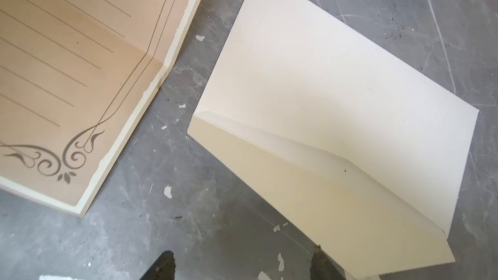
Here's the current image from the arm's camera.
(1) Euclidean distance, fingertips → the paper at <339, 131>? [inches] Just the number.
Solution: 4.6
